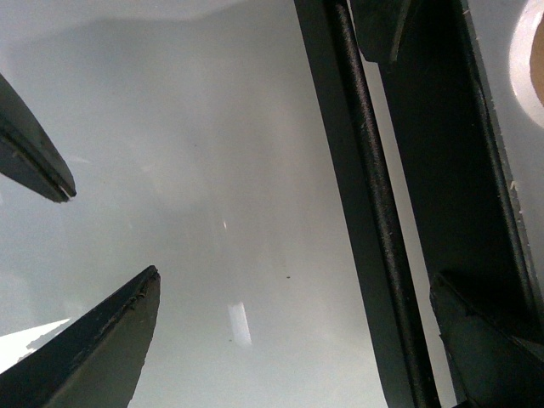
From the lens, the surface at [529, 371] is about 2.7 inches away.
Between the surface at [267, 188] and the surface at [485, 37], the one that lies farther from the camera is the surface at [267, 188].
The picture puts the surface at [243, 118] at a depth of 9.6 inches.
The z-distance from the camera to the surface at [354, 127] is 3.3 inches.
